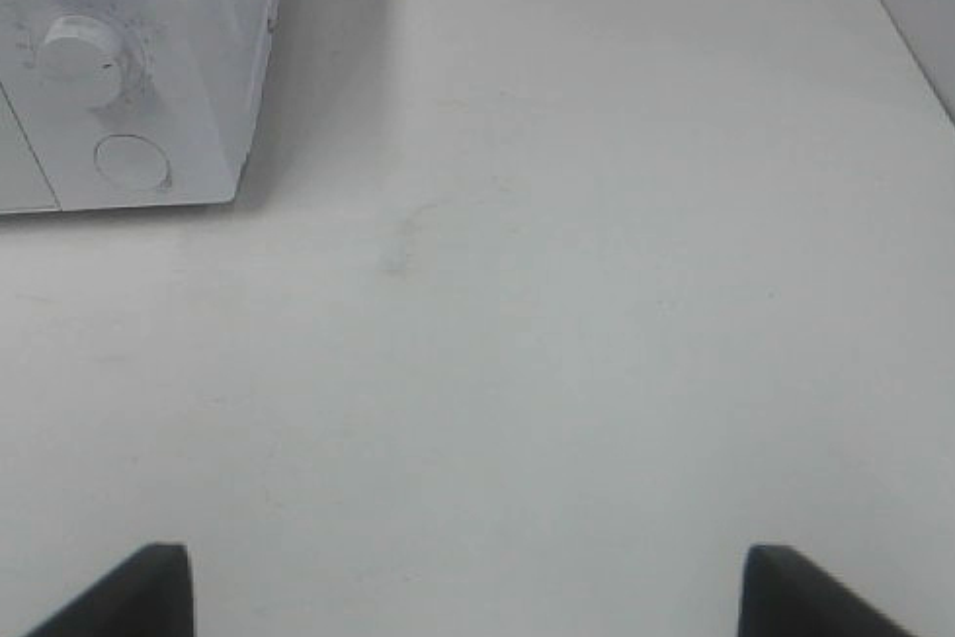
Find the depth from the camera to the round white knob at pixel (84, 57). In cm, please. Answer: 43.1cm
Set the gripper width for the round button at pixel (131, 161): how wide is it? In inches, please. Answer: 1.4in
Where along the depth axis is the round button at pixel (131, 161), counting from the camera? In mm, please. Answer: 495mm
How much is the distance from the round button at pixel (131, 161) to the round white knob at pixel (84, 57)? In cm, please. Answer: 7.2cm
